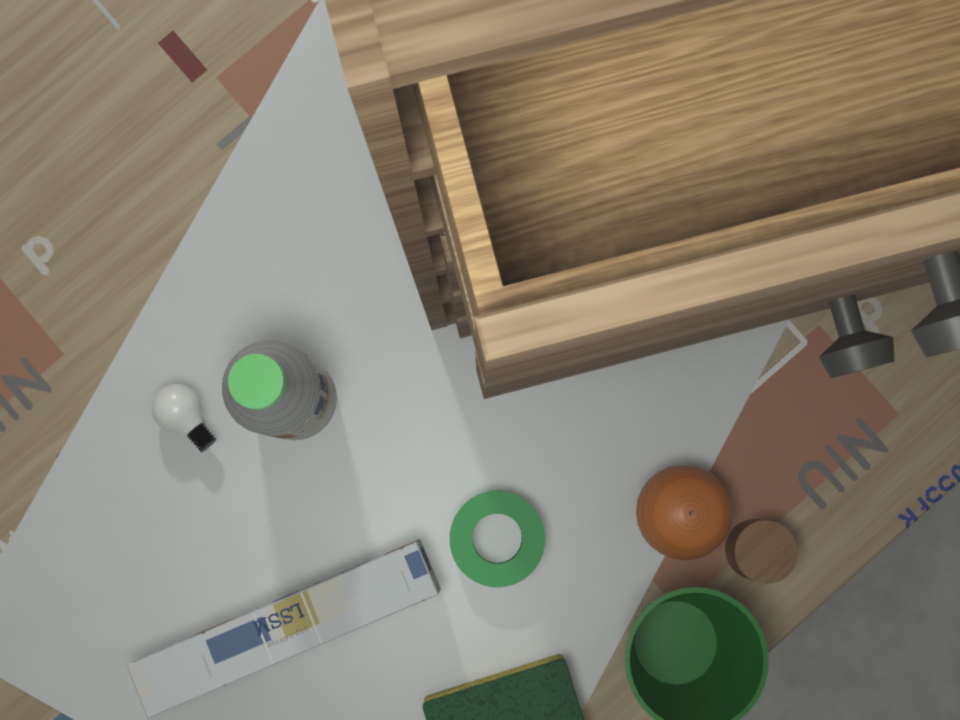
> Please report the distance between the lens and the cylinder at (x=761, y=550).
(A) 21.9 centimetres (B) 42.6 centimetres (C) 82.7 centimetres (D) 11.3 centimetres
C
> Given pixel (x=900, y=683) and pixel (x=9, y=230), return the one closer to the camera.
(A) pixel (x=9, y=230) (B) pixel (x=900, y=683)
A
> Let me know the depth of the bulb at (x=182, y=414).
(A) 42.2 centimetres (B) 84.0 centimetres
B
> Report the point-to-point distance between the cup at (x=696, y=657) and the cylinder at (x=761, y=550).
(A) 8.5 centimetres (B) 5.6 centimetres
A
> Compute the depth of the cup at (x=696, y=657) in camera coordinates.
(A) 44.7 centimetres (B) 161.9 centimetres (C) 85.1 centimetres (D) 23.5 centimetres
C
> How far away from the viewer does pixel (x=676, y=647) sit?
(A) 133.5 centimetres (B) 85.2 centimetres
B
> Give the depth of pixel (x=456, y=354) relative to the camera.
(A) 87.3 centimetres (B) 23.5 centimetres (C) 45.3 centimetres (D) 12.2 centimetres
A
